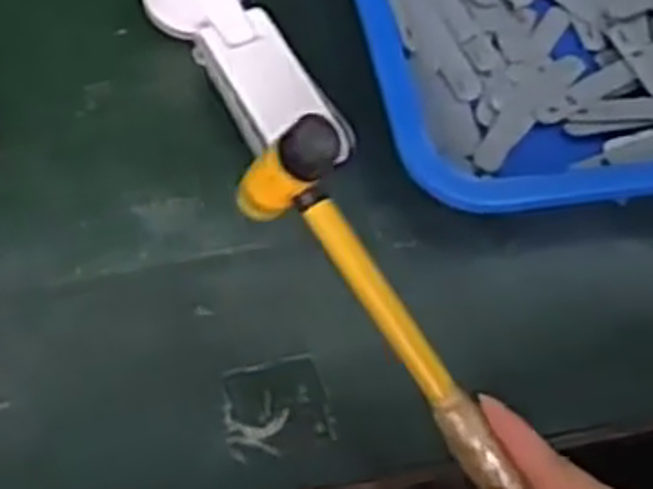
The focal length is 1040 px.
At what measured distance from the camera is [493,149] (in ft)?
1.890

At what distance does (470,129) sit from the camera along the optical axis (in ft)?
1.916

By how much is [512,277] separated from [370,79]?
0.130 meters

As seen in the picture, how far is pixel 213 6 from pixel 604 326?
269mm

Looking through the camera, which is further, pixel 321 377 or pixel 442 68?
pixel 442 68

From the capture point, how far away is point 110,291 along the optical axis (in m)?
0.507

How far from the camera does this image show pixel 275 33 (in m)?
0.579

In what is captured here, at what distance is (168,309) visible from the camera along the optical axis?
1.667 ft

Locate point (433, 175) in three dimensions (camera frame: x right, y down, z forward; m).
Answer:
(0.053, -0.035, 0.531)

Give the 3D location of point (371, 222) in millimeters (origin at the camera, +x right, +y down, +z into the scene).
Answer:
(23, -11, 552)

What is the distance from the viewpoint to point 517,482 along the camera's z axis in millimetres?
429

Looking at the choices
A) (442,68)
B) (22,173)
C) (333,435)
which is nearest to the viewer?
(333,435)

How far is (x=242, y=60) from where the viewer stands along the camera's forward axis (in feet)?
1.867

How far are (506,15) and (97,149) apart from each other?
0.833 ft

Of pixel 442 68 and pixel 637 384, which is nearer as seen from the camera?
pixel 637 384

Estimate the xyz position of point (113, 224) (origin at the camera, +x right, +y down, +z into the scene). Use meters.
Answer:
(-0.109, -0.010, 0.527)

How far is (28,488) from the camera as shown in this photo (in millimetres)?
455

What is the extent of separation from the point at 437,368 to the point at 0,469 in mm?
201

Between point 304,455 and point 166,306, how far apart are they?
0.333 feet

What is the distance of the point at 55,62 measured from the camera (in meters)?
0.583

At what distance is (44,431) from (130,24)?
25.4cm

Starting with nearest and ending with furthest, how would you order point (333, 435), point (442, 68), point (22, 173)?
point (333, 435) → point (22, 173) → point (442, 68)
